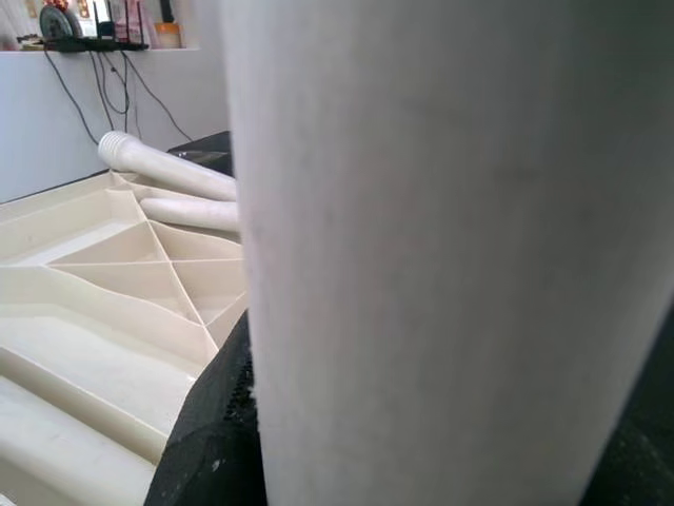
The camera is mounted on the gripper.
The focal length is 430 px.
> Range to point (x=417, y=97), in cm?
That's 4.1 centimeters.
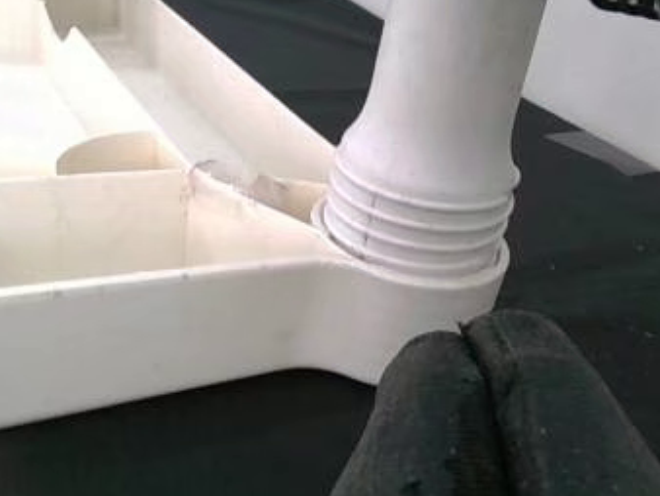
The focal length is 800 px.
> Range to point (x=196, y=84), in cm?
That's 40.7 centimeters.
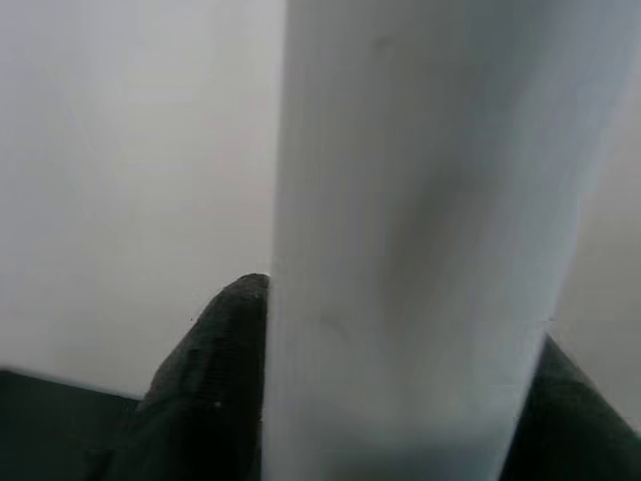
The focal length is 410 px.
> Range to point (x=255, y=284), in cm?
That's 9.6 centimeters.
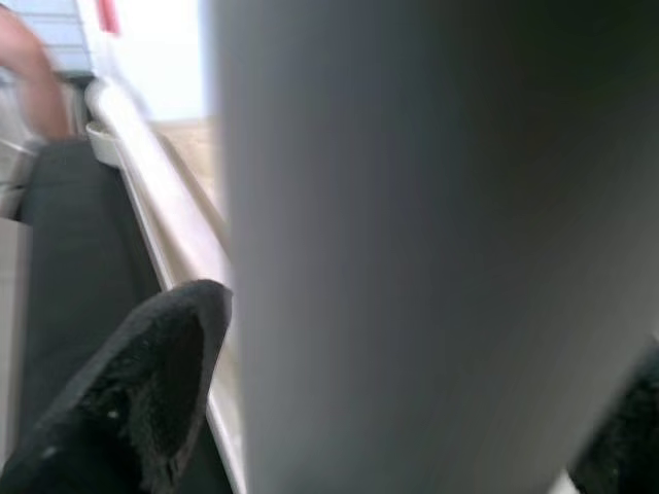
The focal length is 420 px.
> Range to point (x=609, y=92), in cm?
That's 4.0 centimeters.
